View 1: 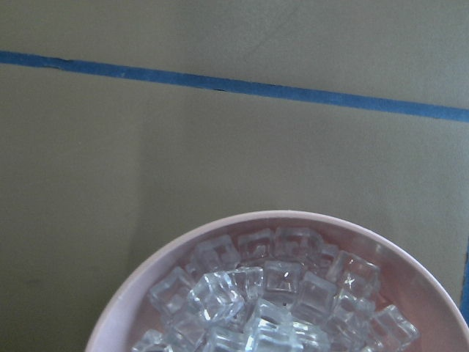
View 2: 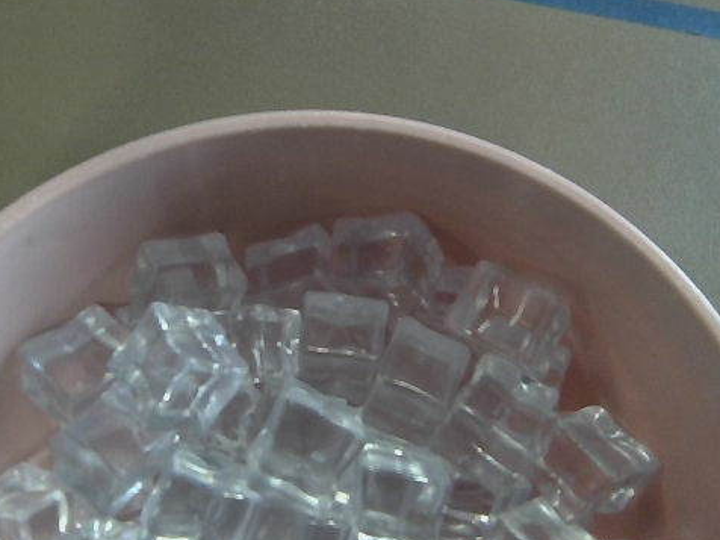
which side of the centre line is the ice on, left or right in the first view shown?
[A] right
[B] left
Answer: [A]
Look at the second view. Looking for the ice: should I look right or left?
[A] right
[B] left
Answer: [B]
